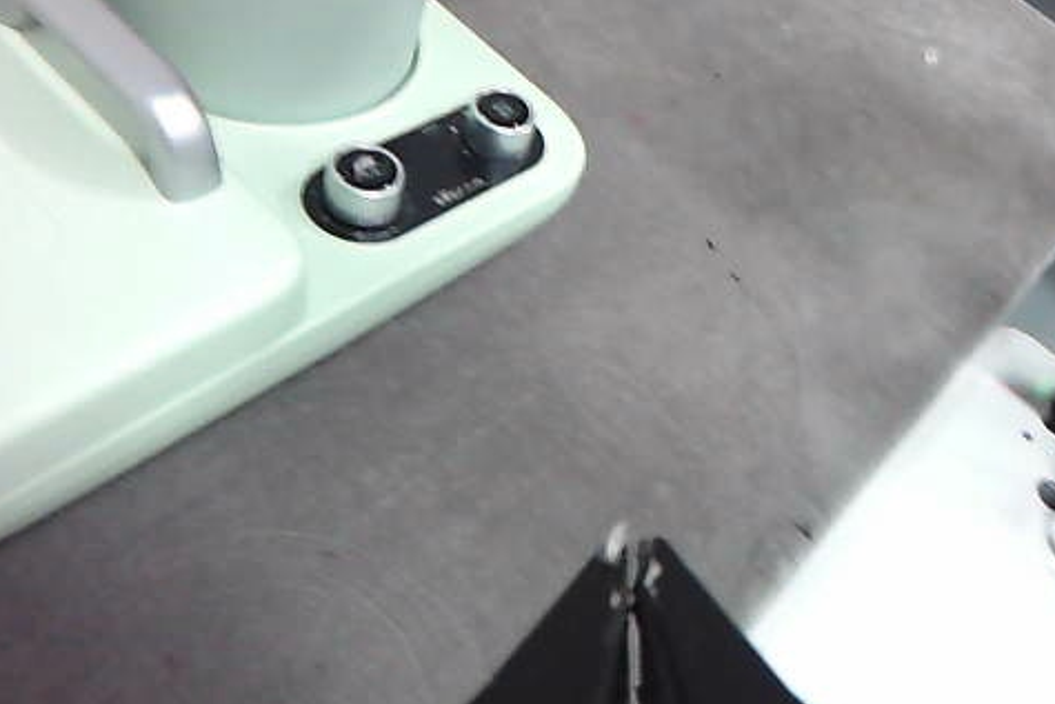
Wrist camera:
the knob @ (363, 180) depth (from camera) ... 45.0 cm
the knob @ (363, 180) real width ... 3.4 cm
